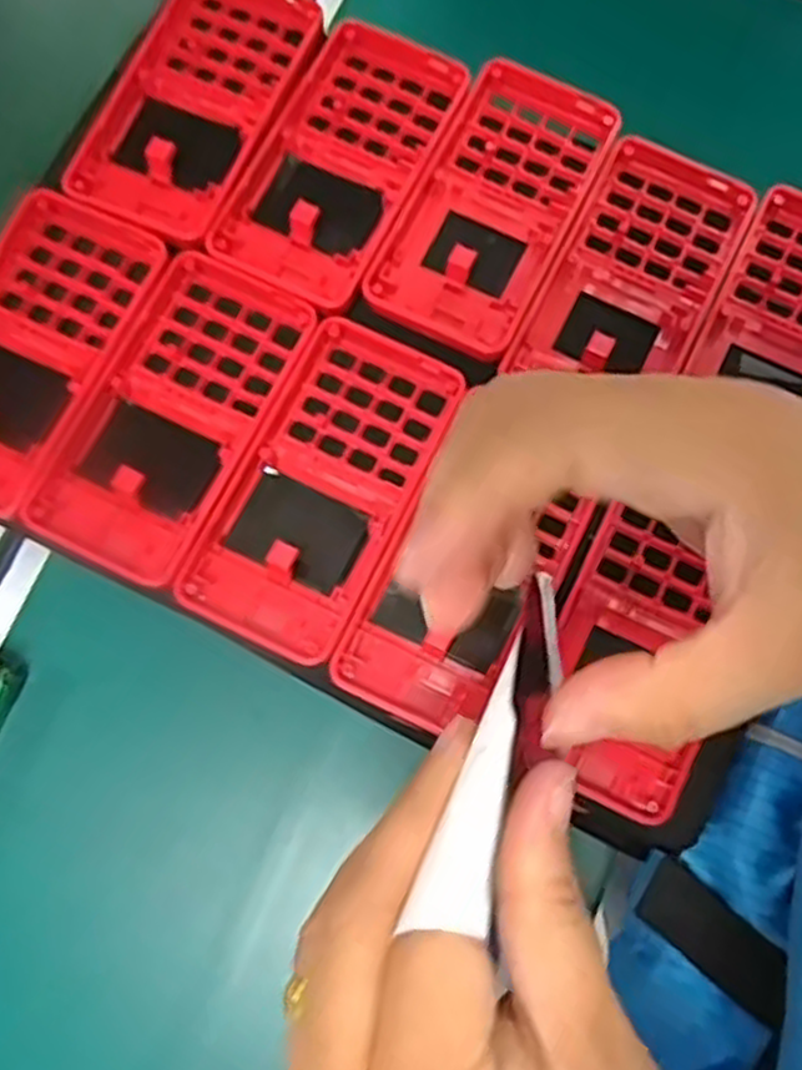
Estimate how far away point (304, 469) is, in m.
0.332
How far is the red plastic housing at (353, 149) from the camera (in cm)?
36.7
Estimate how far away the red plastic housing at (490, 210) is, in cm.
36.3
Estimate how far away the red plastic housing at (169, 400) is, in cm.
34.2
